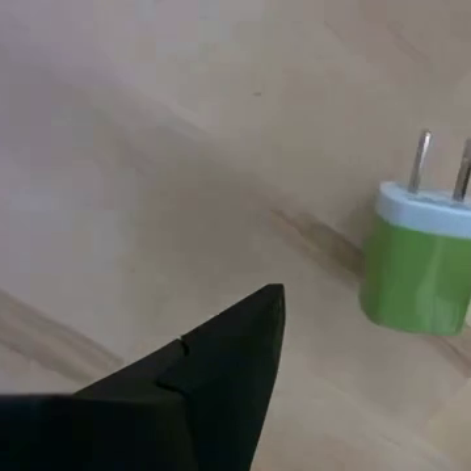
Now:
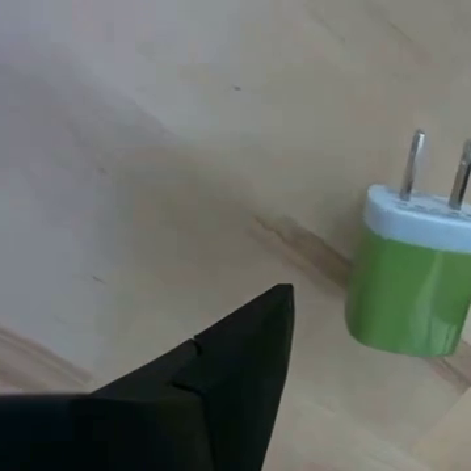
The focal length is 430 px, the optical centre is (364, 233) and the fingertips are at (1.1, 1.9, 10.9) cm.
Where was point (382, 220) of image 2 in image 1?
[393, 210]
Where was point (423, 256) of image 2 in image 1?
[429, 242]
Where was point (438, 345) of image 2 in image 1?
[445, 325]
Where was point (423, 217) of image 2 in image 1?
[429, 206]
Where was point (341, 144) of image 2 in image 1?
[354, 144]
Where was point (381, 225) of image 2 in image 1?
[391, 215]
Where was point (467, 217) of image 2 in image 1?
[470, 207]
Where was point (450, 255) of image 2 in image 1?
[454, 241]
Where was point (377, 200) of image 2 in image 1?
[387, 192]
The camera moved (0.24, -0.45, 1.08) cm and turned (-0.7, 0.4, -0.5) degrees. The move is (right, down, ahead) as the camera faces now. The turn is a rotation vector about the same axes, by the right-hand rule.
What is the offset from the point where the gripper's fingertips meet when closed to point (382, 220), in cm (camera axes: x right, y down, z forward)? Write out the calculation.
Match in image 1: (393, 210)
Lens distortion: small
With the camera's turn undone = (393, 210) rotated by (0.7, -0.4, 0.5) degrees = (390, 205)
Shift in y = 205 − 220 = -15 px
Pixels from centre = 205 − 233 = -28 px
Depth = (focal length × move down − pixels from centre × move ahead) / shift = (430 × (-0.45) − (-28) × 1.08) / (-15) = (-193.5 − (-30.24)) / (-15) = -163.26 / (-15) = 10.9 cm
Right of the camera = (x − centre x) × depth / focal length = (382 − 364) × 10.9 / 430 = 0.5 cm
Down from the camera = (y − centre y) × depth / focal length = (220 − 233) × 10.9 / 430 = -0.3 cm
Offset = (right, down, depth) − fingertips = (0.5, -0.3, 10.9) − (1.1, 1.9, 10.9) = (-0.6, -2.2, 0.0) cm
Between the fingers? no
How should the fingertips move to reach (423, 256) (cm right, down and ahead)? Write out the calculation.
Match in image 1: (429, 242)
Lens distortion: small
With the camera's turn undone = (429, 242) rotated by (0.7, -0.4, 0.5) degrees = (426, 237)
Shift in y = 237 − 256 = -19 px
Pixels from centre = 237 − 233 = 4 px
Depth = (focal length × move down − pixels from centre × move ahead) / shift = (430 × (-0.45) − 4 × 1.08) / (-19) = (-193.5 − 4.32) / (-19) = -197.82 / (-19) = 10.4 cm
Right of the camera = (x − centre x) × depth / focal length = (423 − 364) × 10.4 / 430 = 1.4 cm
Down from the camera = (y − centre y) × depth / focal length = (256 − 233) × 10.4 / 430 = 0.6 cm
Offset = (right, down, depth) − fingertips = (1.4, 0.6, 10.4) − (1.1, 1.9, 10.9) = (0.3, -1.3, -0.5) cm
Between the fingers? maybe
